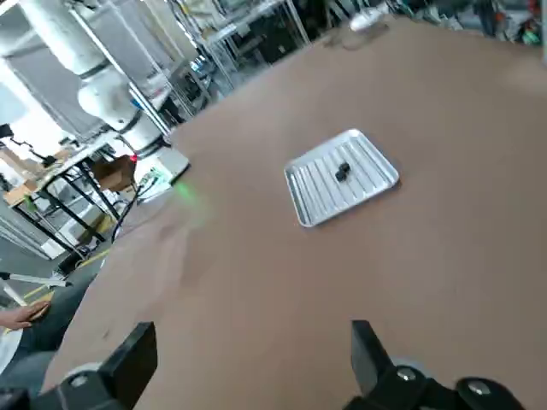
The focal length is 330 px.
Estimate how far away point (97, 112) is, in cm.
97.2
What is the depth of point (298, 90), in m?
1.216
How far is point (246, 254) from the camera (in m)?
0.652
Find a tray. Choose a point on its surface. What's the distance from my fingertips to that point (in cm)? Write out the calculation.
Where the fingertips would meet: pixel (256, 322), depth ~ 15.6 cm
Tray: pixel (320, 192), depth ~ 67.3 cm
Forward = object depth - fingertip depth = 67.3 - 15.6 = 51.7 cm
Right of the fingertips ~ 10.2 cm
Down from the fingertips ~ -8.3 cm
Total distance = sqrt(forward**2 + right**2 + down**2) = sqrt(51.7**2 + 10.2**2 + (-8.3)**2) = 53.3 cm
